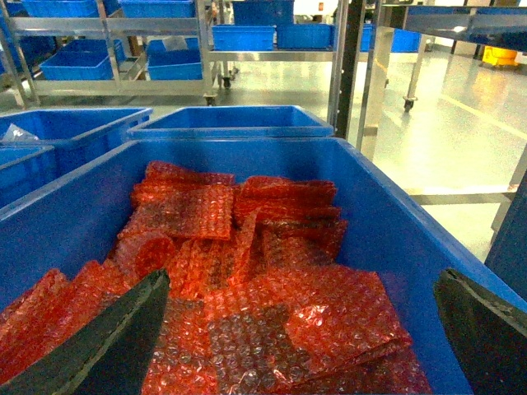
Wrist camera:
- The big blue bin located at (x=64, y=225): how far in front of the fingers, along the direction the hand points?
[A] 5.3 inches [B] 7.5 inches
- [B]
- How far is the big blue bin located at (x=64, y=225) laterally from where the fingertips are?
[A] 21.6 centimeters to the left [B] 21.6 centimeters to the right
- [A]
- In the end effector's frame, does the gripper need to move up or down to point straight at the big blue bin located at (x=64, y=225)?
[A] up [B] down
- [B]
